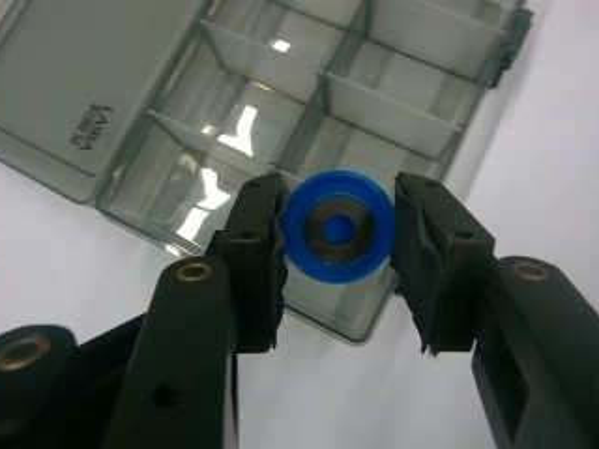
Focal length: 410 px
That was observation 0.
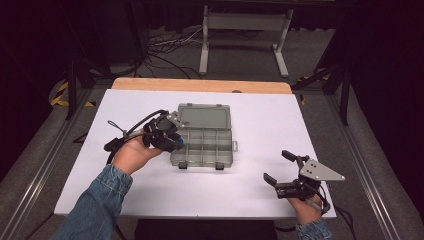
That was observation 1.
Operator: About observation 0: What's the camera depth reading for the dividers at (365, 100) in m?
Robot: 0.183 meters
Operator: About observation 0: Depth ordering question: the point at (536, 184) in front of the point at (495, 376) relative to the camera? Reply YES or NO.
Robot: NO
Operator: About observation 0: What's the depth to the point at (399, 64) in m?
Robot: 0.219 meters
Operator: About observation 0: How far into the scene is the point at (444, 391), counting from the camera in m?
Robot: 0.193 meters
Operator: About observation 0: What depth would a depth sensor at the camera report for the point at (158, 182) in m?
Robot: 0.220 meters
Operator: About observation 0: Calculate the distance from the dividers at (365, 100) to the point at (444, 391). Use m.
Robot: 0.144 meters
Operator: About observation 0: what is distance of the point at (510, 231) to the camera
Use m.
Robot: 0.201 meters
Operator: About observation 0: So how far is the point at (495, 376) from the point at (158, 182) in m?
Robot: 0.194 meters
